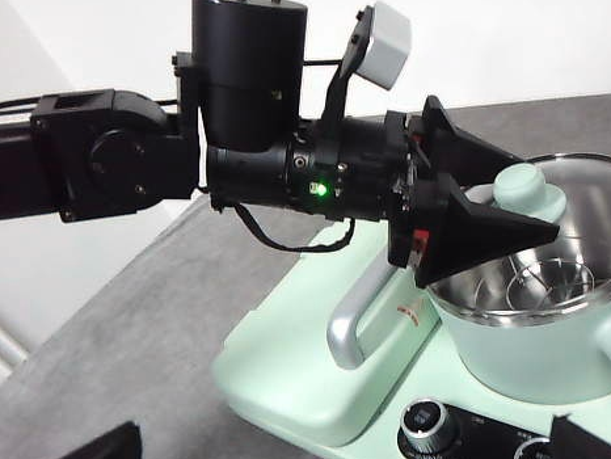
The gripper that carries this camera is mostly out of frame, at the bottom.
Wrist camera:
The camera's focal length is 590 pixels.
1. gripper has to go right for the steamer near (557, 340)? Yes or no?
yes
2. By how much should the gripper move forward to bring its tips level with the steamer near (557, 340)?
206 mm
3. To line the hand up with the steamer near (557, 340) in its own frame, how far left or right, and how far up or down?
122 mm right, 75 mm down
